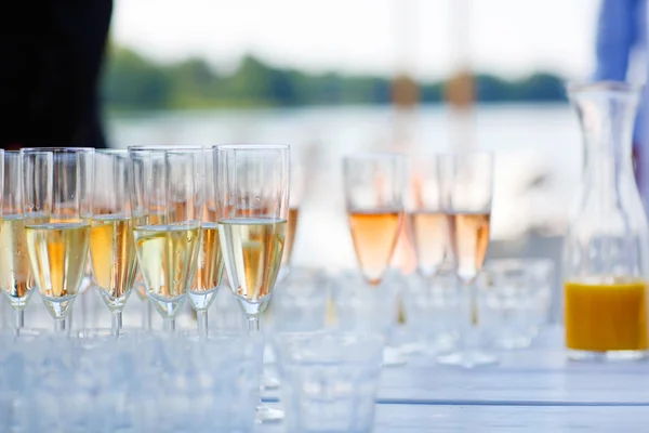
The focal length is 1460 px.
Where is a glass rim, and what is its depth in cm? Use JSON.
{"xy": [330, 336], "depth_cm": 95.9}
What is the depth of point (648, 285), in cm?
125.6
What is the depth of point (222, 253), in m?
1.072
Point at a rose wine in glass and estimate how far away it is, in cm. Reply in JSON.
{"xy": [467, 240], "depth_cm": 126.2}
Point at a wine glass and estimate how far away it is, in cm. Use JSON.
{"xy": [253, 226], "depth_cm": 105.2}
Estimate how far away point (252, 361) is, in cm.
96.1
